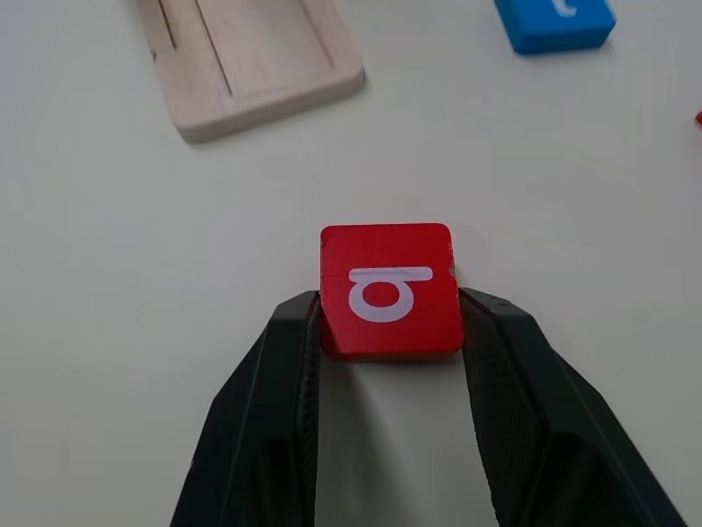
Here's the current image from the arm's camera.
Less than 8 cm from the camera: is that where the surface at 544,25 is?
No

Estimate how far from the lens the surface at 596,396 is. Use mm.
Around 63 mm.

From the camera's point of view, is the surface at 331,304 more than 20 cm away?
No

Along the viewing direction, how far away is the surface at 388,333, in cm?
Depth: 9.2 cm.

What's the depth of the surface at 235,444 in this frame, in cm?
5.9 cm from the camera.

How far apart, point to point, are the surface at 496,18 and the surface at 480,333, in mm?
I get 128 mm.

